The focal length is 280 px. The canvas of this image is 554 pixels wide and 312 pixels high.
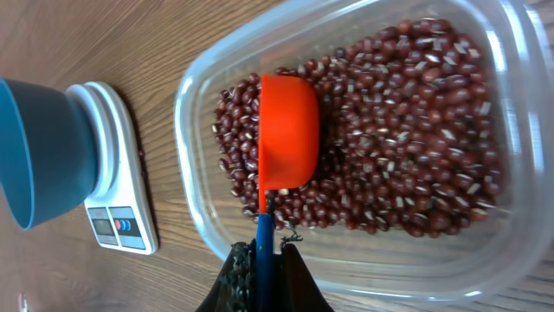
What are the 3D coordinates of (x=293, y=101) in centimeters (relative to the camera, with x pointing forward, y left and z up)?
(13.1, -0.9, 2.5)

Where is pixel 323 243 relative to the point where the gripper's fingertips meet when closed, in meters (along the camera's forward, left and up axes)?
(0.103, -0.034, -0.028)

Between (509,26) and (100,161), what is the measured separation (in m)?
0.36

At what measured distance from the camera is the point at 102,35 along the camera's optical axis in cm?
36.1

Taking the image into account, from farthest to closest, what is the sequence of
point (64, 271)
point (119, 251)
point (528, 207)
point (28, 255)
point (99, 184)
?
point (28, 255) > point (64, 271) > point (119, 251) > point (99, 184) > point (528, 207)

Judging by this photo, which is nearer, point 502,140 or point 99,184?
point 502,140

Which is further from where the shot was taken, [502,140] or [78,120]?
[78,120]

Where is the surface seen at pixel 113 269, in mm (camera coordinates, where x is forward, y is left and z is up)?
(432, 249, -177)

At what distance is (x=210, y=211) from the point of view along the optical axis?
0.16 metres

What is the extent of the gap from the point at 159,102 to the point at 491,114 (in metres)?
0.29

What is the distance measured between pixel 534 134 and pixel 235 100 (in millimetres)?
133

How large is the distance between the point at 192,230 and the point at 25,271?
0.88 meters

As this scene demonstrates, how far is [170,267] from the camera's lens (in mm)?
329

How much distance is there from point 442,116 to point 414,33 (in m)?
0.04

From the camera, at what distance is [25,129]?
9.98 inches

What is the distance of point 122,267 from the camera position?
411 mm

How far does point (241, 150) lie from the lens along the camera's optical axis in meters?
0.17

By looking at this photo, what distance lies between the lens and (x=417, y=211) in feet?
0.40

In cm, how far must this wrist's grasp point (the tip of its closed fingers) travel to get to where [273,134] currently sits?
5.3

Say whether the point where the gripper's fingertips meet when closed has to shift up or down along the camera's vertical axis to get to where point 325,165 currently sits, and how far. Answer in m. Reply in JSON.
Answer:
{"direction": "up", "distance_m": 0.029}

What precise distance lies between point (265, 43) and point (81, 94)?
11.50 inches

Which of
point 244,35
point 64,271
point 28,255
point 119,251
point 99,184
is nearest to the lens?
point 244,35

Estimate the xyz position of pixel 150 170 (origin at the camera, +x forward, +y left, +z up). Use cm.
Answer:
(33.0, 14.6, -1.8)

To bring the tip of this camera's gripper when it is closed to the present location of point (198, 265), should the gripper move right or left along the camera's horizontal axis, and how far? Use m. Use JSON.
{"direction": "left", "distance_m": 0.080}

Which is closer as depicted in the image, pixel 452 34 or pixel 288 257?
pixel 288 257

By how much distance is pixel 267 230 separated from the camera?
0.08 meters

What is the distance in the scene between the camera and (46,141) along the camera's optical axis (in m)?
0.27
